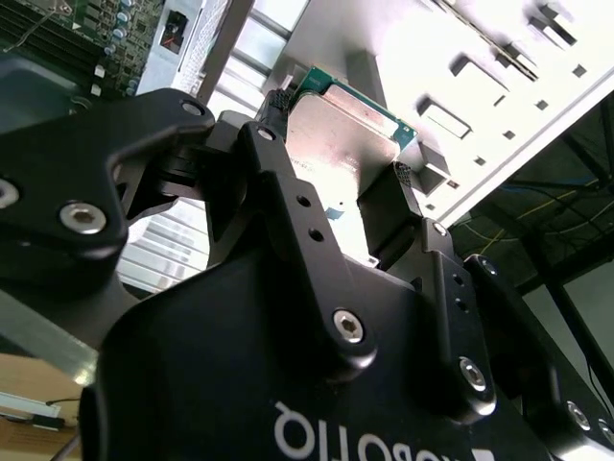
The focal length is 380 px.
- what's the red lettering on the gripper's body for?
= the lettering is white, not red
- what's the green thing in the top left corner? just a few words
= a circuit board
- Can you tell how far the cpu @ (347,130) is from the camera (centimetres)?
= 15.0
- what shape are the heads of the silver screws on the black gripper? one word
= round
